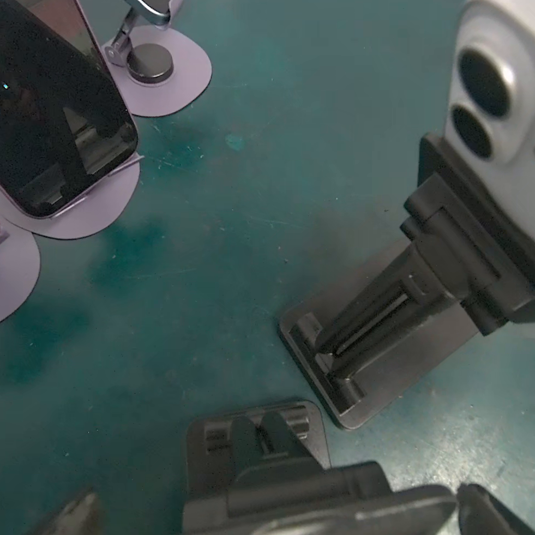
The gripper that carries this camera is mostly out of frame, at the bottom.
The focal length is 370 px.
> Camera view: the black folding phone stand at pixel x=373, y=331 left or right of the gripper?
I'd say right.
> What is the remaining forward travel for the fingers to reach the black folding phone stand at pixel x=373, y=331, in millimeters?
74 mm ahead.
